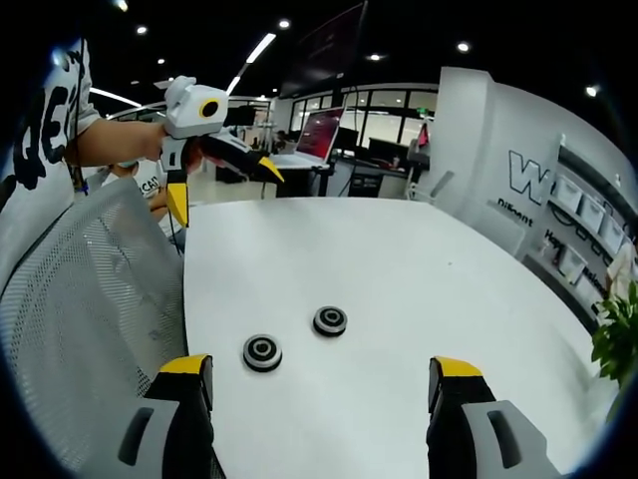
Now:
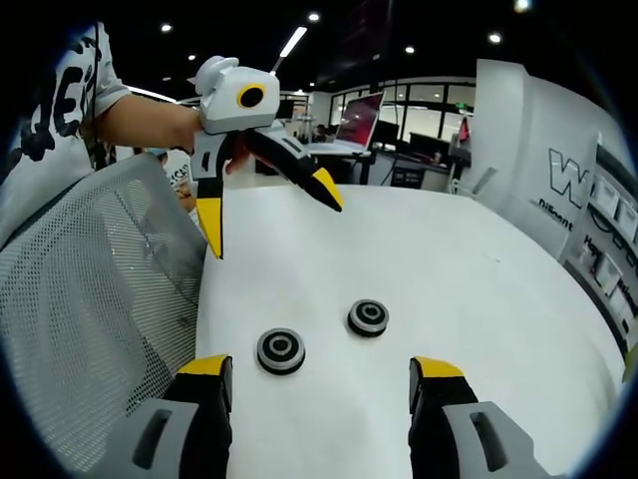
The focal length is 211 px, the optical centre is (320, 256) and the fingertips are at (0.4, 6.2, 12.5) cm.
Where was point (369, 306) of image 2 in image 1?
[330, 312]
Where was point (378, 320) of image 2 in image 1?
[338, 323]
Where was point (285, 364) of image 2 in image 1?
[266, 363]
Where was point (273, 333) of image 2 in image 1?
[256, 339]
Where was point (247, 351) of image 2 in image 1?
[233, 355]
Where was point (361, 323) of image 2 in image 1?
[324, 326]
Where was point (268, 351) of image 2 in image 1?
[252, 353]
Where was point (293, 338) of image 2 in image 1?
[272, 342]
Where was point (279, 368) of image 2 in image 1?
[262, 366]
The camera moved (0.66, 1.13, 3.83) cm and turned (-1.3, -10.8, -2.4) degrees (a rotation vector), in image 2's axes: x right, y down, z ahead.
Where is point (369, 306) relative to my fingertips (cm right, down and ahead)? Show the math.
In image 1: (330, 312)
Lens distortion: small
Without the rotation = (330, 312) rotated by (1.3, 10.8, 2.4) degrees = (368, 310)
Parallax in y = 310 - 306 = 4 px, too small to triangulate
Estimated depth ≈ 21.7 cm
Right of the camera ≈ 5.2 cm
Down from the camera ≈ 5.4 cm
Offset = (right, down, depth) - fingertips = (5.2, 5.4, 21.7) - (0.4, 6.2, 12.5) = (4.8, -0.8, 9.2) cm
Between the fingers? no
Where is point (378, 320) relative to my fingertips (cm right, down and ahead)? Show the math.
In image 1: (338, 323)
Lens distortion: small
Without the rotation = (338, 323) rotated by (1.3, 10.8, 2.4) degrees = (376, 321)
Parallax in x = 376 - 378 = -2 px, too small to triangulate
Estimated depth ≈ 20.4 cm
Right of the camera ≈ 5.9 cm
Down from the camera ≈ 6.6 cm
Offset = (right, down, depth) - fingertips = (5.9, 6.6, 20.4) - (0.4, 6.2, 12.5) = (5.5, 0.4, 7.9) cm
Between the fingers? no
